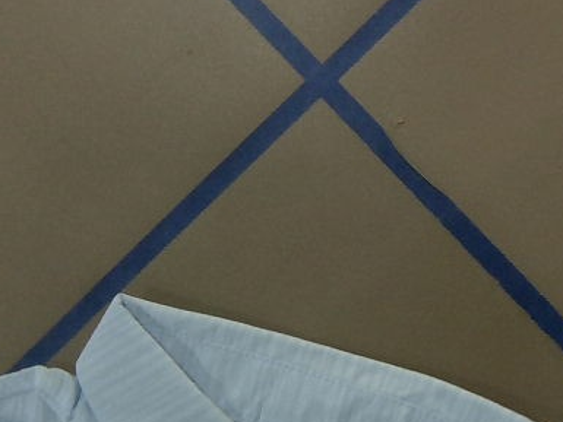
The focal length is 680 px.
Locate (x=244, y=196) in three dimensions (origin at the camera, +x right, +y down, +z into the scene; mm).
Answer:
(-16, -6, 297)

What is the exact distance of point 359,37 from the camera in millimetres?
294

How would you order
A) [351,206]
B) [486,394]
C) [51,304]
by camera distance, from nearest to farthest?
[486,394]
[351,206]
[51,304]

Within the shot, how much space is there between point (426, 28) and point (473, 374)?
14.7cm

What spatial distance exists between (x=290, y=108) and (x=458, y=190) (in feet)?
0.266

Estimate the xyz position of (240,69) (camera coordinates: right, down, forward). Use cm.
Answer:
(-1.8, -6.2, 30.5)

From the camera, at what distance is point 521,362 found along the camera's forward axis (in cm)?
26.3

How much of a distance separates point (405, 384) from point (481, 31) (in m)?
0.151

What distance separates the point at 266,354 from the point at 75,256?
9.7 cm

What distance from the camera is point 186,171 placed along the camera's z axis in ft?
0.996

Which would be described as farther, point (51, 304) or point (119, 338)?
point (51, 304)

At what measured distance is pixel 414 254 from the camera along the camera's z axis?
0.278 m

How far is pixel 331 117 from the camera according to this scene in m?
0.293

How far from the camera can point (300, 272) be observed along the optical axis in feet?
0.945

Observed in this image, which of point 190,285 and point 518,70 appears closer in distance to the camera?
point 518,70

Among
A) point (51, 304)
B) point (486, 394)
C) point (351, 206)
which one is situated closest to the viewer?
point (486, 394)

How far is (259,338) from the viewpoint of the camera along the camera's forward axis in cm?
28.0

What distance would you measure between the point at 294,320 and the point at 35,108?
0.501 ft

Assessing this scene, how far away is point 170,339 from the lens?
287 millimetres

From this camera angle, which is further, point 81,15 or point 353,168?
point 81,15

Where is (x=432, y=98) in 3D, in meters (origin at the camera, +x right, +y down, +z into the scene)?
(0.064, -0.048, 0.284)

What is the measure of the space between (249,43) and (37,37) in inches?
3.92

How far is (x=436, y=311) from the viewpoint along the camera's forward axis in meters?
0.273
